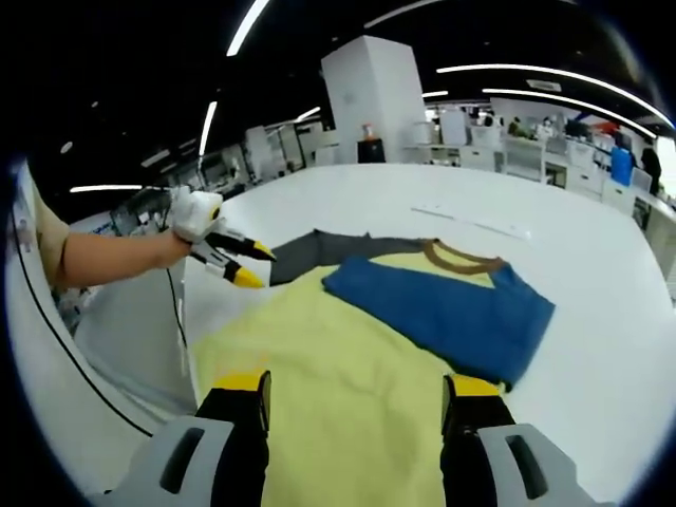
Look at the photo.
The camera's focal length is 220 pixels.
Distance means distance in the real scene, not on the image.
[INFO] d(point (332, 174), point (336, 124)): 2.5 m
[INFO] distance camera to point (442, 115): 1.9 m
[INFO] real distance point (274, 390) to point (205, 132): 6.1 m
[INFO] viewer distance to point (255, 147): 4.7 m
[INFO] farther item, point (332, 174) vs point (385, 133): point (385, 133)
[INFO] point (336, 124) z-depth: 3.0 m
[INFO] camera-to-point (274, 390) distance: 0.2 m
